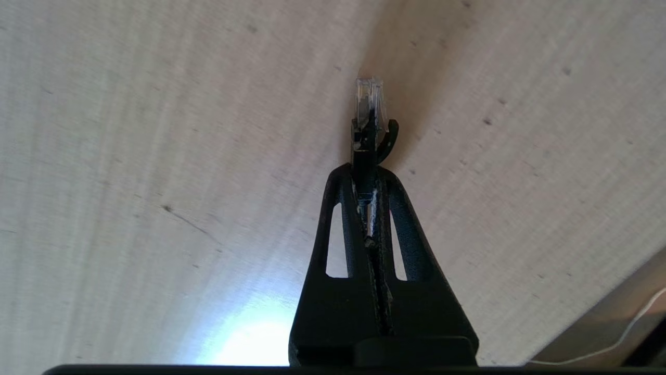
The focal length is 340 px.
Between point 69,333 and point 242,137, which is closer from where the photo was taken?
point 242,137

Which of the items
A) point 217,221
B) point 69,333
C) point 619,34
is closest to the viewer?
point 619,34

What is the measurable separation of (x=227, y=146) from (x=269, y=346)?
125 mm

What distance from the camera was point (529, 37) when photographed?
0.381ft

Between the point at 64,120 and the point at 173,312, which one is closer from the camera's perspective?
the point at 64,120

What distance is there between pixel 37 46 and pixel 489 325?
23.9cm

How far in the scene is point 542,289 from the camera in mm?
168

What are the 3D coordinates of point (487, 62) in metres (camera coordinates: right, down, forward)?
(0.055, -0.046, 0.120)

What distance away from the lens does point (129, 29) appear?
119 mm

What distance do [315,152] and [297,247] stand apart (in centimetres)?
4.9

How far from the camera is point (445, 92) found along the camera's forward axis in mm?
126

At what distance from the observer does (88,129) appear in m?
0.138

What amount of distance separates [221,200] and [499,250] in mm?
132

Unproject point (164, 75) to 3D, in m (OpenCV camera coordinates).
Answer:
(-0.064, -0.044, 0.126)

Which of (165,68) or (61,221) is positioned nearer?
(165,68)

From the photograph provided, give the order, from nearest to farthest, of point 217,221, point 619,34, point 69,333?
point 619,34, point 217,221, point 69,333

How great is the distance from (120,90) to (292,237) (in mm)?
92

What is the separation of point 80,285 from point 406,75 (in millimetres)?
196

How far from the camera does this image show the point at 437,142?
136 mm

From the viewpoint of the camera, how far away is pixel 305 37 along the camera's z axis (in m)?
0.118

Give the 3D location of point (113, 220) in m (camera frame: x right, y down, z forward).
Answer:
(-0.105, 0.013, 0.159)

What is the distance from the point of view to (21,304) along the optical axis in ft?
0.618

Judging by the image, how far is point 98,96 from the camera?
0.131 meters
